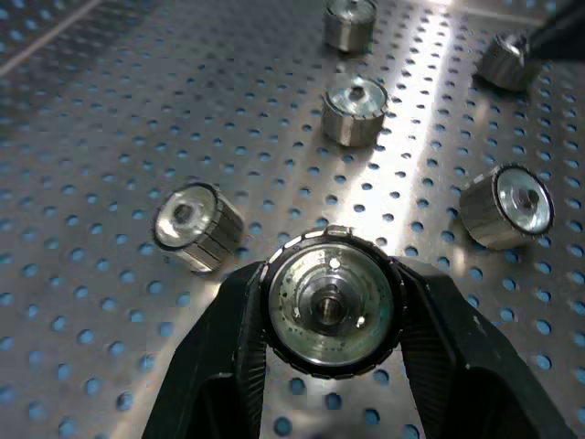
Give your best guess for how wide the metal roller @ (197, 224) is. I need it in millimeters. 44 millimeters
